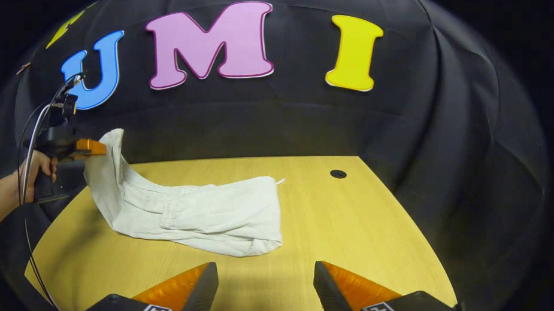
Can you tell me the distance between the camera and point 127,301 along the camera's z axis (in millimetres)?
45

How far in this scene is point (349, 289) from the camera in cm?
8.4

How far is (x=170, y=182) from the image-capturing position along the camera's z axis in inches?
21.38

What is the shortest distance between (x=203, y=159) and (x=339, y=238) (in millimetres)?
555

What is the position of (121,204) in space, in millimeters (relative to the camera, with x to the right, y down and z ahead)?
(-433, 136, 386)

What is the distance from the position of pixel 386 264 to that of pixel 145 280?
0.471 m

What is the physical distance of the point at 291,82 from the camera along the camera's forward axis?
52.9 cm

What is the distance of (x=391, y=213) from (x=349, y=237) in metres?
0.157

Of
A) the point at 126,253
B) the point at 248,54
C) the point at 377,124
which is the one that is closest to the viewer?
the point at 126,253

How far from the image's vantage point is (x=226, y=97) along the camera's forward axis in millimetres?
543

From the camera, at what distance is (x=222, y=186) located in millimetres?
459

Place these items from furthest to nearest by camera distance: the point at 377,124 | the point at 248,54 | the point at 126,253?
the point at 377,124 > the point at 248,54 > the point at 126,253

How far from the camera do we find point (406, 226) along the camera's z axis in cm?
35.5

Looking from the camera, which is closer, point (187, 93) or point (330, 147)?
point (187, 93)

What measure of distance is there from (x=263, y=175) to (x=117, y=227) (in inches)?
18.31

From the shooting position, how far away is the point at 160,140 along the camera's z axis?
601mm

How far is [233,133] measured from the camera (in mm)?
622

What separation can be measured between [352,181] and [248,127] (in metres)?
0.380

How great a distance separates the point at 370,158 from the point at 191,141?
2.198 feet

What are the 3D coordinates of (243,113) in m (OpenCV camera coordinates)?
(-0.102, -0.152, 0.581)

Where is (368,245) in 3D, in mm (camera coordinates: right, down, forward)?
(195, 201, 321)

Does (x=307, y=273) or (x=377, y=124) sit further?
(x=377, y=124)
